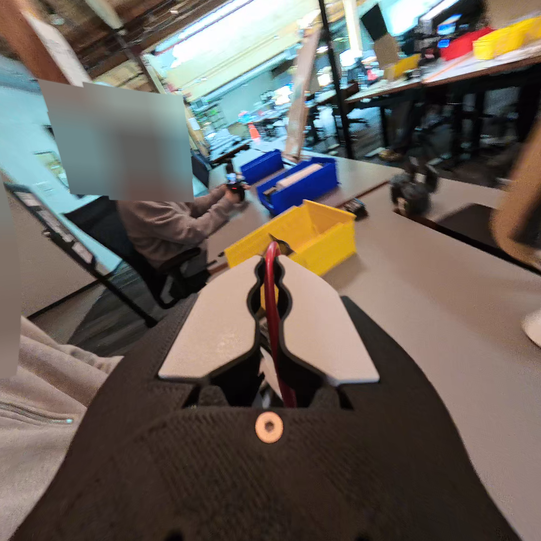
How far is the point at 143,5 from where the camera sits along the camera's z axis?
3948 millimetres

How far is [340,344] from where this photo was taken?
7.5cm

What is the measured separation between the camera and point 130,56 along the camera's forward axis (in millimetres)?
4246

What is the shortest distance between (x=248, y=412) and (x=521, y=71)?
86.33 inches

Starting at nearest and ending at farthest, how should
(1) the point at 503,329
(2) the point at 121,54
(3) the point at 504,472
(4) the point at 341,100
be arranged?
(3) the point at 504,472 < (1) the point at 503,329 < (4) the point at 341,100 < (2) the point at 121,54

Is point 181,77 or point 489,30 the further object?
point 181,77

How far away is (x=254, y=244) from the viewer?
2.152 feet

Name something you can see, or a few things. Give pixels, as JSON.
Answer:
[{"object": "red ethernet cord", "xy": [272, 292]}]

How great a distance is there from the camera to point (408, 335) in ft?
1.174

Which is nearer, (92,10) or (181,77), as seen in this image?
(92,10)

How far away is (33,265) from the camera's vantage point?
3.359 metres

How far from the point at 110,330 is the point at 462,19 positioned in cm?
432.3

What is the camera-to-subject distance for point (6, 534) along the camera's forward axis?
0.226 metres

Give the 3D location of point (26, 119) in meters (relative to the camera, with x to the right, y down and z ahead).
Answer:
(-3.812, -2.358, 3.540)

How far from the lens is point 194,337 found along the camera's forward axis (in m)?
0.076

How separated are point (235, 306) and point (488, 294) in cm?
44.1

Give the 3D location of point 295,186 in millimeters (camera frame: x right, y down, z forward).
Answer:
(91, -304, 819)

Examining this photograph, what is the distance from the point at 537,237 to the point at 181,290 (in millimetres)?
1207
